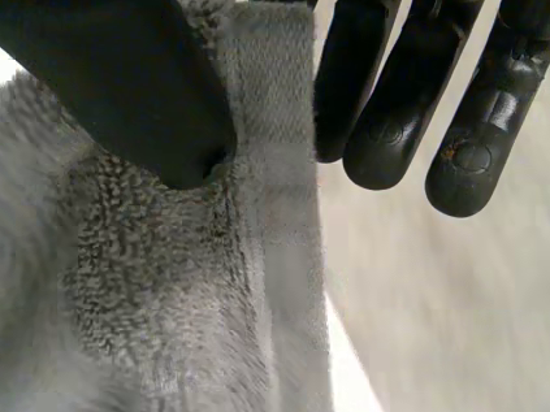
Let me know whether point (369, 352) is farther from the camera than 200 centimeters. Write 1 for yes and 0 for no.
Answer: 0
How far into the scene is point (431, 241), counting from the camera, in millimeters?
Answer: About 602 millimeters
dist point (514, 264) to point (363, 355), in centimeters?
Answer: About 21.5 centimeters
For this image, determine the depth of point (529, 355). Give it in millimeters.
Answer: About 568 millimeters
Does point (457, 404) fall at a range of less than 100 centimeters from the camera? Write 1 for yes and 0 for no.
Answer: 1
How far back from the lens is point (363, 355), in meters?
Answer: About 0.644 meters
